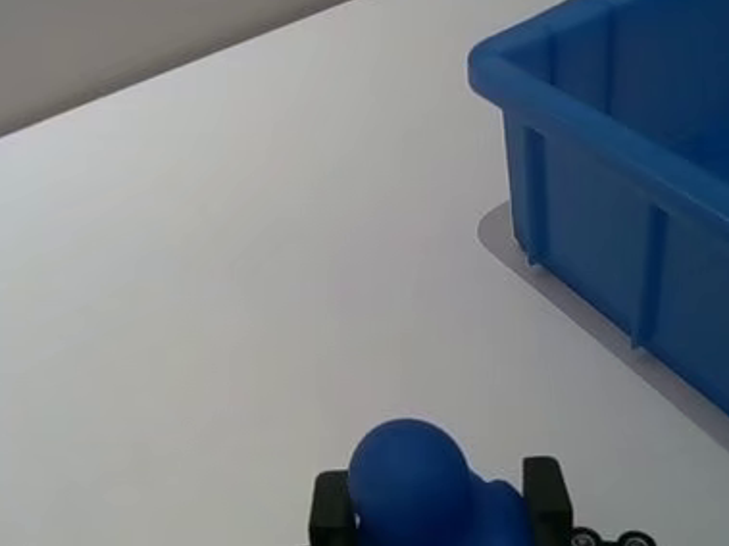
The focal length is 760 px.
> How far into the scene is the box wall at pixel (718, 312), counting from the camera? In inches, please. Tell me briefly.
From the lens, the box wall at pixel (718, 312) is about 6.8 in away.
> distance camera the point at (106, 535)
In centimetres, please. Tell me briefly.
The distance between the lens and the point at (106, 535) is 20.2 cm.
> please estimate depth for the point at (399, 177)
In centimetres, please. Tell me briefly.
Relative to the camera, the point at (399, 177) sits at a depth of 29.3 cm.
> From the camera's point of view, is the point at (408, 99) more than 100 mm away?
Yes.
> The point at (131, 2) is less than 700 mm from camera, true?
Yes.
